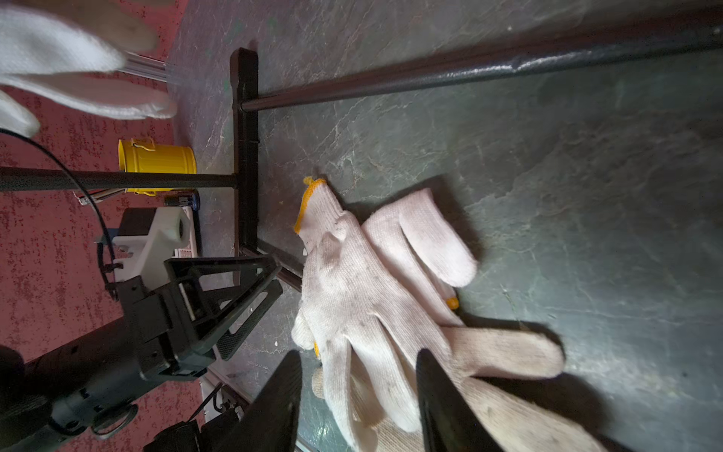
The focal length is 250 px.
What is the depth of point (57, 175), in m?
0.229
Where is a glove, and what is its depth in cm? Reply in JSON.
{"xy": [360, 313], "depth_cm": 17.4}
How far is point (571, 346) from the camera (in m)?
0.136
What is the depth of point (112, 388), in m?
0.164
